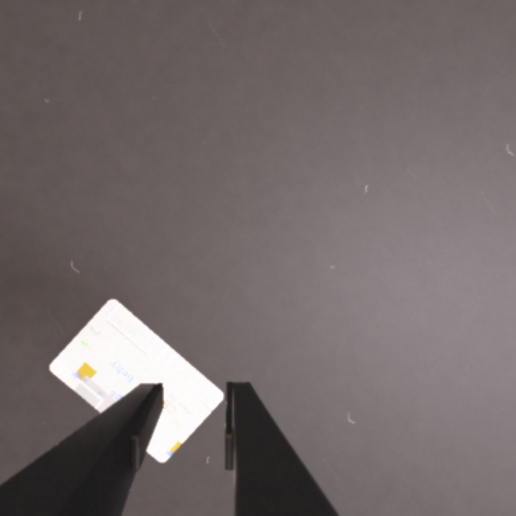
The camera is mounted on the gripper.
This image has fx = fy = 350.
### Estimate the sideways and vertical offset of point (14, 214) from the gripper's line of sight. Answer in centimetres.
left 10.6 centimeters and up 6.8 centimeters

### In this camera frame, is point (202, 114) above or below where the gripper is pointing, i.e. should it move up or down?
up

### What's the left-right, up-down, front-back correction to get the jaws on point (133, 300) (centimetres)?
left 4.2 centimeters, up 1.9 centimeters and forward 7.7 centimeters

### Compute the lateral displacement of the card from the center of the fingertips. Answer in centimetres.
left 4.5 centimeters

